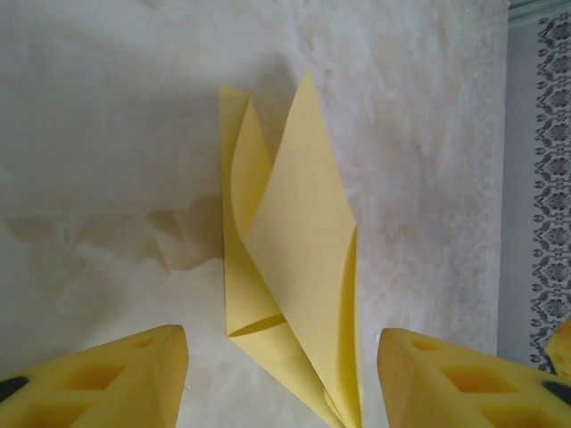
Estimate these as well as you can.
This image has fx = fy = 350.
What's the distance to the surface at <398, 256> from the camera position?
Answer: Roughly 10.1 in
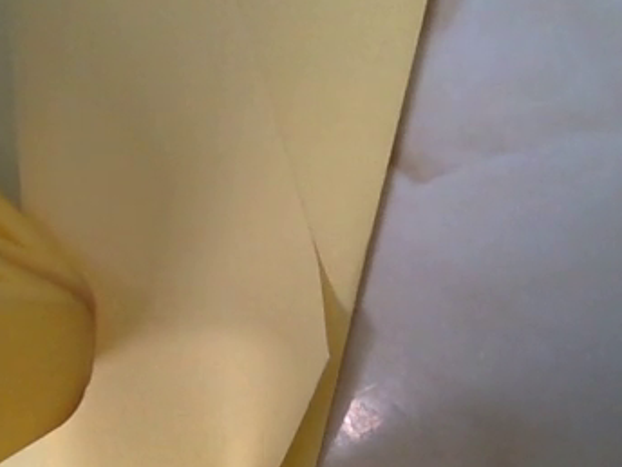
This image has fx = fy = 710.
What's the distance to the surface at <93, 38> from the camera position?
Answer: Roughly 4.1 in
